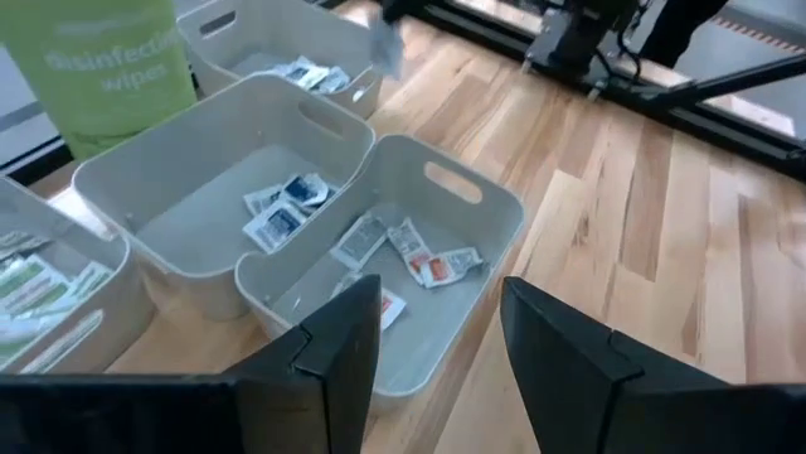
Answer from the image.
If you guide a person sharing the camera's view toward the white printed packet located at x=270, y=228 by clock directions, with 12 straight ahead, is it closer to 9 o'clock or 3 o'clock?
[A] 3 o'clock [B] 9 o'clock
-> B
A card covers exactly one half of the image, left or right. Which half must it be if the grey bin located at x=166, y=184 is showing?
[A] right [B] left
-> A
